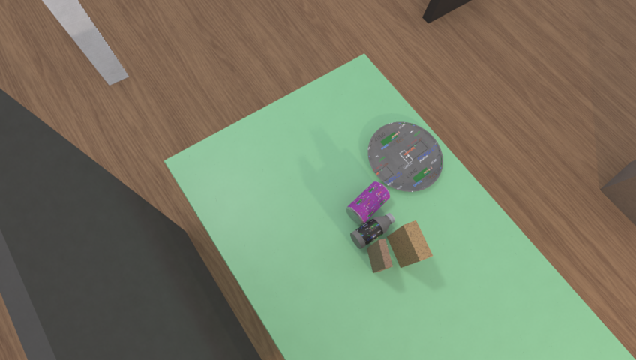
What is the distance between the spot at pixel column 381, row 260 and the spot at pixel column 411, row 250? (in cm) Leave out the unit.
7.8
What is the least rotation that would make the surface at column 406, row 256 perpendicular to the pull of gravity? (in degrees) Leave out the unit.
90
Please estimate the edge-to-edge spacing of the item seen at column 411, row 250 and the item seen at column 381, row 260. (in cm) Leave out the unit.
4.9
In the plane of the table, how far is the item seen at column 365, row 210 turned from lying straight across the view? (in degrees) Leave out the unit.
44
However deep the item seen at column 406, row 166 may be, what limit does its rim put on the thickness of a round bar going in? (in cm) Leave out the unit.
23.0
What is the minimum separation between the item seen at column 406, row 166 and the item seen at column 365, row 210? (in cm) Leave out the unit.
2.6
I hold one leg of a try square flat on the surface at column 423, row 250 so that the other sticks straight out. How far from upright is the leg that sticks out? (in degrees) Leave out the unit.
0
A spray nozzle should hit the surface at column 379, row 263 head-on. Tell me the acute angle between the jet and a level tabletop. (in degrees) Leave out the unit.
0
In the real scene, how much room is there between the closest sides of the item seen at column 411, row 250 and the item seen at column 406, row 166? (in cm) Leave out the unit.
12.3
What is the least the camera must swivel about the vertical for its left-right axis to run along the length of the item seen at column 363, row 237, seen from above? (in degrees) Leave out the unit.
33
